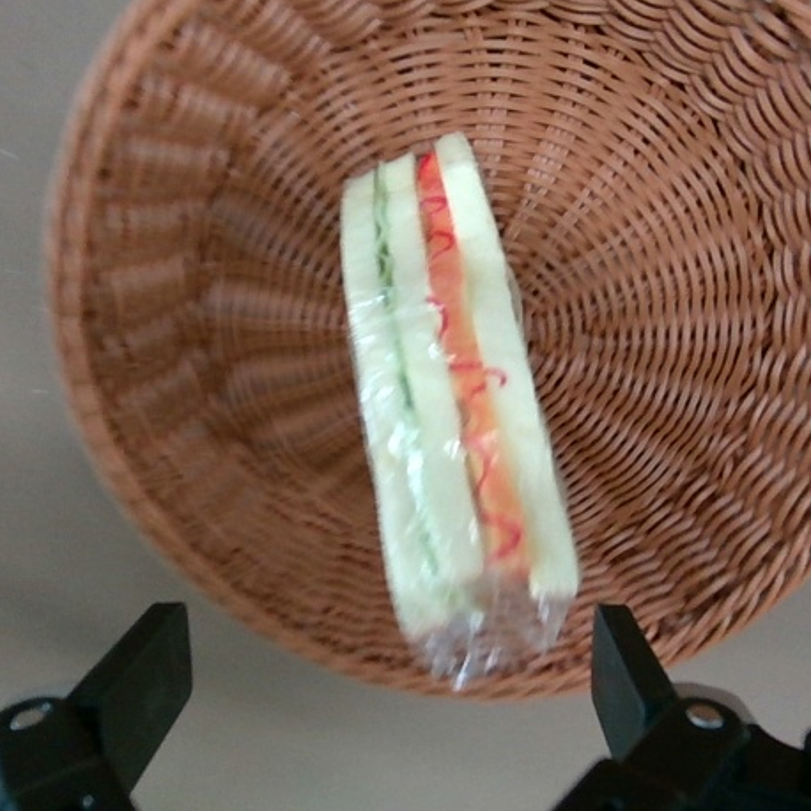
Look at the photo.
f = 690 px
Q: If the basket at pixel x=726, y=280 is the target, which direction of camera turn would correct the aim, left or right?
A: right
Q: Stitching this image onto the left end of a panorama, would the basket at pixel x=726, y=280 sit nearer the stitch line than the far edge?
A: yes
